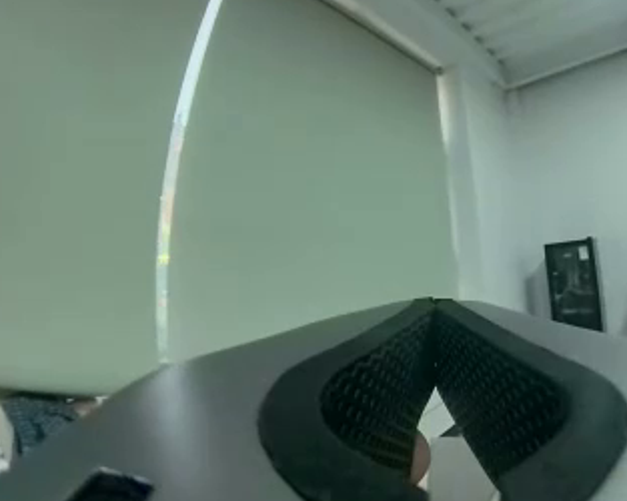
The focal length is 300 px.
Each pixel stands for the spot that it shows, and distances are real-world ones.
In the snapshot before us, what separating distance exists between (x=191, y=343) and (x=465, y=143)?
204.1cm

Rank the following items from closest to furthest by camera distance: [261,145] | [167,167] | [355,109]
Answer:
[167,167] < [261,145] < [355,109]

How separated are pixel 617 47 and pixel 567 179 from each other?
138.3cm

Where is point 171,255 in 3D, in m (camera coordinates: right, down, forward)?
(-0.498, 0.035, 1.135)

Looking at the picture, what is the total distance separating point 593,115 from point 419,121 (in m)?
1.775

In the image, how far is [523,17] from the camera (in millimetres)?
1506

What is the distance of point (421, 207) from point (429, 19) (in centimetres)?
137.2

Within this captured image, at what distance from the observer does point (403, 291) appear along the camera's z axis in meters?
1.750

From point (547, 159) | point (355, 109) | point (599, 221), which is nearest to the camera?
point (355, 109)

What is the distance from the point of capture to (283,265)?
1364 millimetres

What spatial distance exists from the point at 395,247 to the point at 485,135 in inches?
52.85

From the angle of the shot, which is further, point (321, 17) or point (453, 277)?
point (453, 277)

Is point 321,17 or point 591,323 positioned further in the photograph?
point 591,323

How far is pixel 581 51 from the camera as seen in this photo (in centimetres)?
157.5

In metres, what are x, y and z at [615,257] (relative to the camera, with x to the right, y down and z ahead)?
(2.439, 0.278, 1.777)

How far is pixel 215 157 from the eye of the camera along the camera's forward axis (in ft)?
3.954

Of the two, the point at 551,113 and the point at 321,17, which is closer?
the point at 321,17

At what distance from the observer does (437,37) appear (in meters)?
1.742

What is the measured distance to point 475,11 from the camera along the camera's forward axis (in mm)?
1590

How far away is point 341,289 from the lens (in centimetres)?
152.0

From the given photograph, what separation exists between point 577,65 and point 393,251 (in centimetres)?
262.8

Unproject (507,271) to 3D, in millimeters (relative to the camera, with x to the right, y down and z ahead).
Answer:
(1482, 256, 2124)

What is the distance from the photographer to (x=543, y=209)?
2.272m
